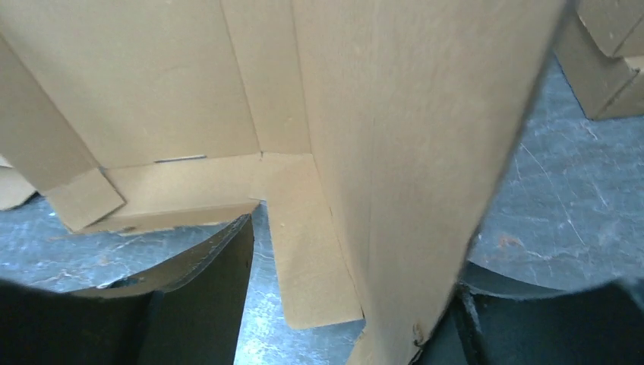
<question>left or right of the gripper, the cardboard seen at [611, 18]? Answer in a sentence.</question>
<answer>I'd say right.</answer>
<question>how far forward must the claw go to be level with the cardboard seen at [611, 18]
Answer in inches. Tell me briefly.</question>
<answer>7.2 inches.</answer>
<question>For alignment with the box seen at [190, 108], what lateral step should the arm take (inches)? Tell me briefly.</question>
<answer>4.7 inches left.</answer>
<question>How far ahead along the tool axis is the box seen at [190, 108] from the TCP (inches)? Tell me briefly.</question>
<answer>Approximately 6.5 inches.</answer>
